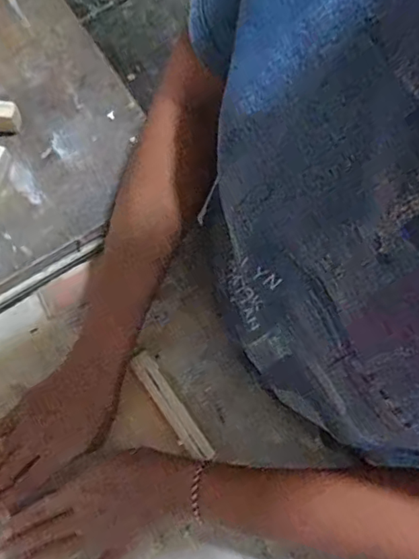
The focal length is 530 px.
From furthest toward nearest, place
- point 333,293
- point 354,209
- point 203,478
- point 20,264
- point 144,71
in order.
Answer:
point 144,71 > point 20,264 > point 203,478 > point 333,293 > point 354,209

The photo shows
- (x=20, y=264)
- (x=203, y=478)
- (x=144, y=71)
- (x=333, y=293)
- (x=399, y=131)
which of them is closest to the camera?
(x=399, y=131)

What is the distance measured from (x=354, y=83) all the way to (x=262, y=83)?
5.0cm

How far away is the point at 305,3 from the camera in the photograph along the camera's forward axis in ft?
0.811

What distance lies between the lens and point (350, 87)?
0.242 meters

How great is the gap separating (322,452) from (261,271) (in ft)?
0.774

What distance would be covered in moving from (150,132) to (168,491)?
0.266 meters

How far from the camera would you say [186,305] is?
51.8cm

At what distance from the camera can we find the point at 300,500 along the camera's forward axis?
0.356 m

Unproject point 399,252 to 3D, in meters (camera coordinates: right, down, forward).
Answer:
(0.084, -0.011, 0.244)

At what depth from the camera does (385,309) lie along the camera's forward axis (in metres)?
0.256

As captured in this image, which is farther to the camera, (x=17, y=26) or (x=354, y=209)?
(x=17, y=26)

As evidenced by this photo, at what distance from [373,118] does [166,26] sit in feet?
5.372

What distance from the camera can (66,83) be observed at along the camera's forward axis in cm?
53.4

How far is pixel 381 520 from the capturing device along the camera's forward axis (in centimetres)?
32.9

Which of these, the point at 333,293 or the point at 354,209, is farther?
the point at 333,293

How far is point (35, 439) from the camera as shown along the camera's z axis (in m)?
0.418

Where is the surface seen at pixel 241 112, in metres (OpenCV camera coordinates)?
(0.016, -0.087, 0.288)

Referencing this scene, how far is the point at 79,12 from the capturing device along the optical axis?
1.682m

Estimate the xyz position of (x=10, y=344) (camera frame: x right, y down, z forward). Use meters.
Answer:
(-0.196, 0.064, 0.504)

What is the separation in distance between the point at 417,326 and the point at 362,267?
0.038 meters

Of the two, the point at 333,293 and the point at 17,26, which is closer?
the point at 333,293

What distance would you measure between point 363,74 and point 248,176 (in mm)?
85
